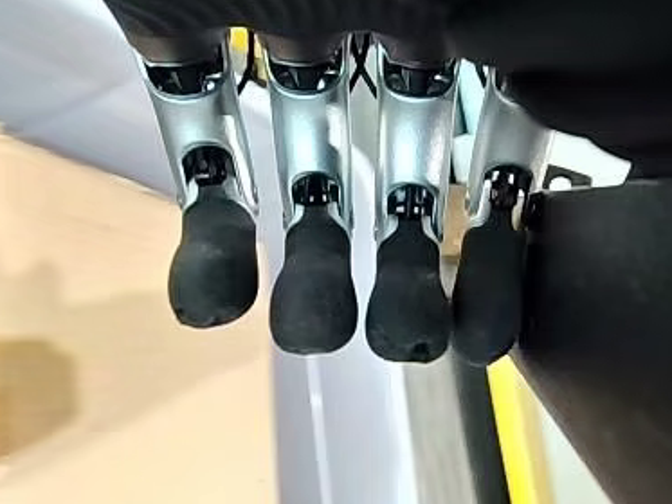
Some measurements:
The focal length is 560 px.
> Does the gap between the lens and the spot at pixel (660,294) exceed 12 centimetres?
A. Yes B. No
B
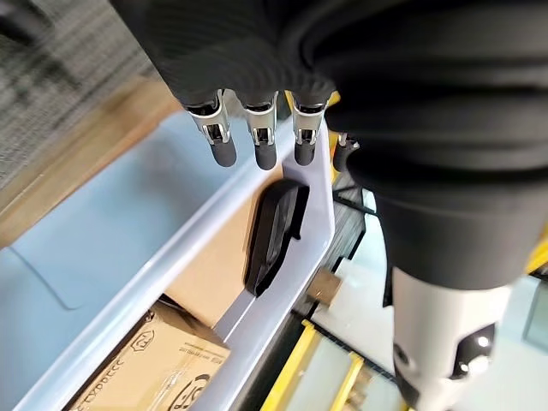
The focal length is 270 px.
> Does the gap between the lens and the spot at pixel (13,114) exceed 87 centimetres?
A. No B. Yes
A
